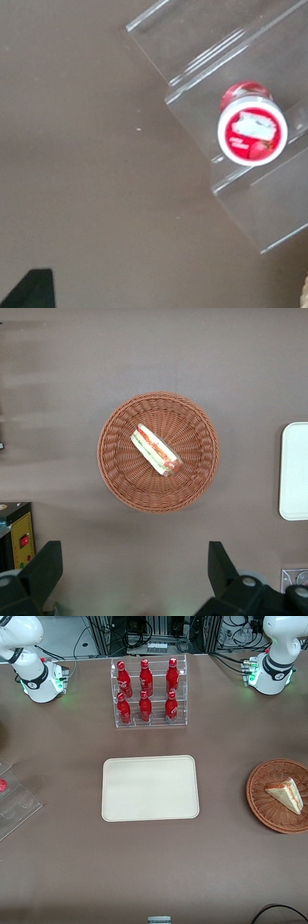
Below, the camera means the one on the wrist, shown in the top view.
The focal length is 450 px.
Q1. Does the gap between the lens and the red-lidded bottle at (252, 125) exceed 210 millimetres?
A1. yep

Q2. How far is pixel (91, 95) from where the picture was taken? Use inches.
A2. 21.0 inches

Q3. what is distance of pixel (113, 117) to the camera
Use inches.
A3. 21.3 inches

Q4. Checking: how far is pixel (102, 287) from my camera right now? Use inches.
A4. 24.7 inches

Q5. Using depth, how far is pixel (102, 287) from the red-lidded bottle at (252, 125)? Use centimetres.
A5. 37.3 centimetres

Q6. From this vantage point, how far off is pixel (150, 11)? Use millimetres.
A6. 490 millimetres

